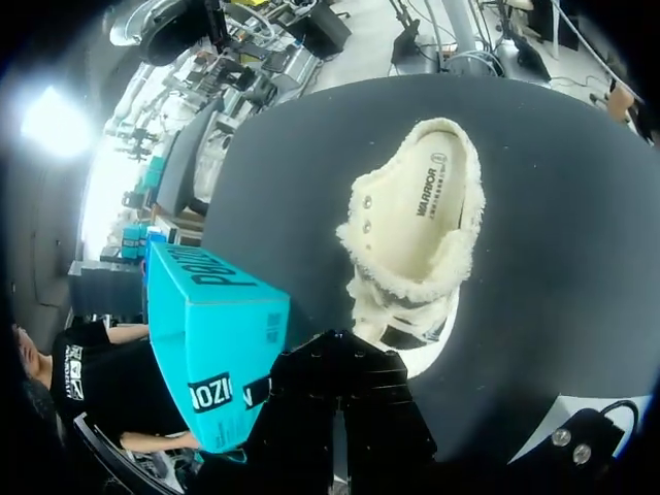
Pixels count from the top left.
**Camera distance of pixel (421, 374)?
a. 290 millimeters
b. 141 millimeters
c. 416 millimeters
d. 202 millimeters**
d

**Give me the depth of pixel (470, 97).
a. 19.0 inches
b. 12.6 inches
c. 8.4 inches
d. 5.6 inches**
c

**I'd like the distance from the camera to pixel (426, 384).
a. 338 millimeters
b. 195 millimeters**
b

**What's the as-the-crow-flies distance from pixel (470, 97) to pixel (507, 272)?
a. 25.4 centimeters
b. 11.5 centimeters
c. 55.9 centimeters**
a

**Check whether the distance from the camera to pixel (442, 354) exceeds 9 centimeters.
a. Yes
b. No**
a

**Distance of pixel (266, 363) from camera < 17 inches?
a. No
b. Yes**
b

